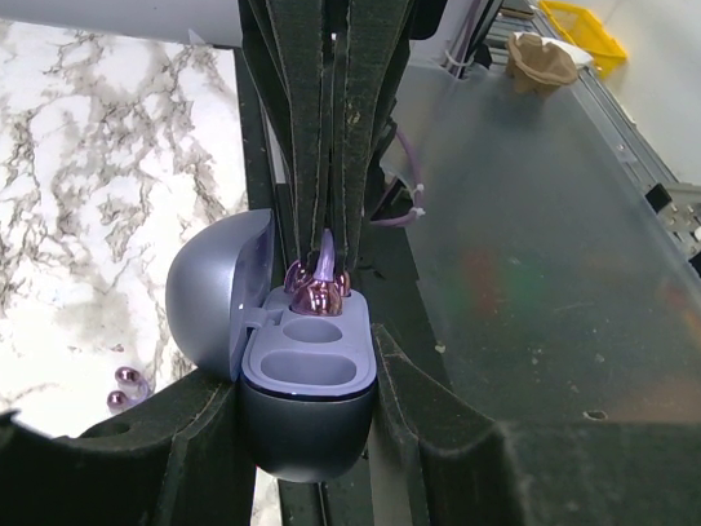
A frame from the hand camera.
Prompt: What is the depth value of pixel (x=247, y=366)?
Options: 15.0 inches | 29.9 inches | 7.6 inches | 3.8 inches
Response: 3.8 inches

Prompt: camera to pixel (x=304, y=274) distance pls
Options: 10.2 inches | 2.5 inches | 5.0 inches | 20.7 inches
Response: 5.0 inches

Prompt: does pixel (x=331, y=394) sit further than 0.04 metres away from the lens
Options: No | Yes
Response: Yes

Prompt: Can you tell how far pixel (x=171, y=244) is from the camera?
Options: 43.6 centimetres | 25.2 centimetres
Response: 43.6 centimetres

